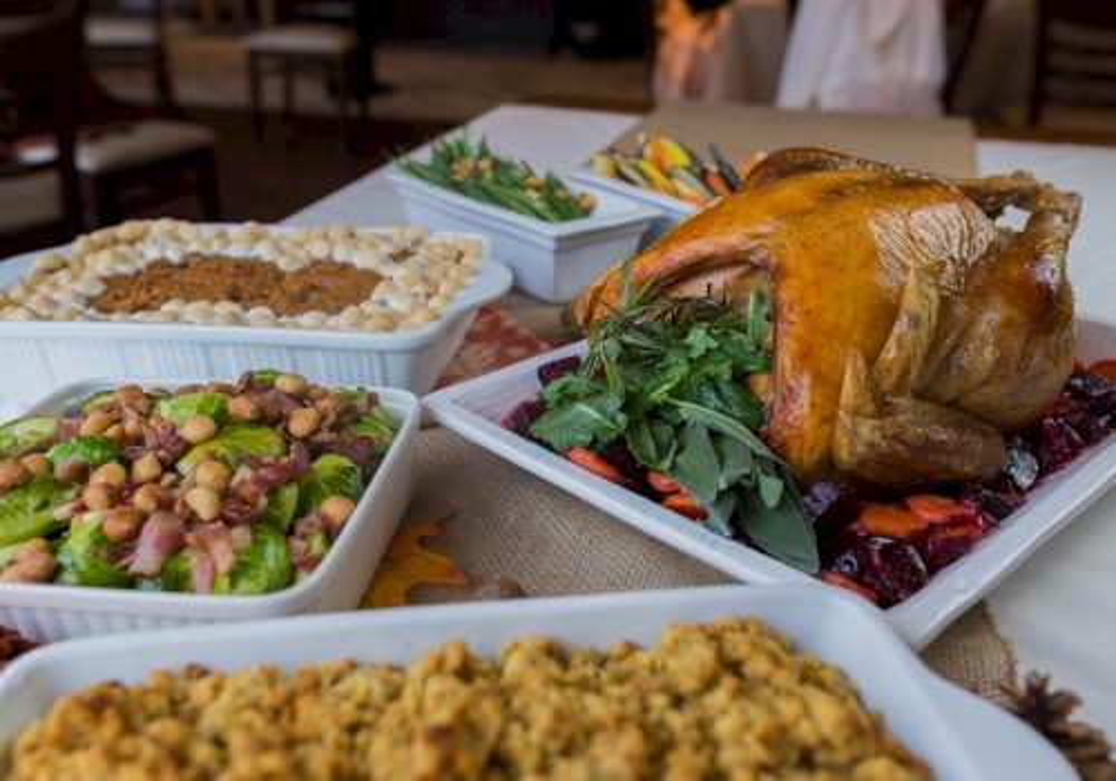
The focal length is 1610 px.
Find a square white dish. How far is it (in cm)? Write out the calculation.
Location: (534, 237)
Edge pixels: (405, 206), (635, 251)
Size in pixels = sqrt((635 - 405)**2 + (251 - 206)**2) = 234 px
Actual size ~ 21.2 cm
Distance = focal length * actual size / size in pixels = 1610 * 21.2 / 234 = 145.9 cm
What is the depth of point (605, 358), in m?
1.096
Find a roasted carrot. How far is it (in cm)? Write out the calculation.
Location: (889, 521)
Edge pixels: (860, 514), (925, 529)
Size in pixels = sqrt((925 - 860)**2 + (529 - 514)**2) = 67 px
Actual size ~ 4.2 cm
Distance = focal length * actual size / size in pixels = 1610 * 4.2 / 67 = 100.9 cm
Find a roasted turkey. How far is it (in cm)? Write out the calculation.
Location: (882, 311)
Edge pixels: (641, 253), (1070, 360)
Size in pixels = sqrt((1070 - 641)**2 + (360 - 253)**2) = 442 px
Actual size ~ 29.7 cm
Distance = focal length * actual size / size in pixels = 1610 * 29.7 / 442 = 108.2 cm
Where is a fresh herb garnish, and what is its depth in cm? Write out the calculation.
Location: (686, 411)
Edge pixels: (601, 320), (818, 565)
Size in pixels = sqrt((818 - 601)**2 + (565 - 320)**2) = 327 px
Actual size ~ 21.9 cm
Distance = focal length * actual size / size in pixels = 1610 * 21.9 / 327 = 107.8 cm
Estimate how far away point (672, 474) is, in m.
1.038
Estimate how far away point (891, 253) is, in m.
1.077
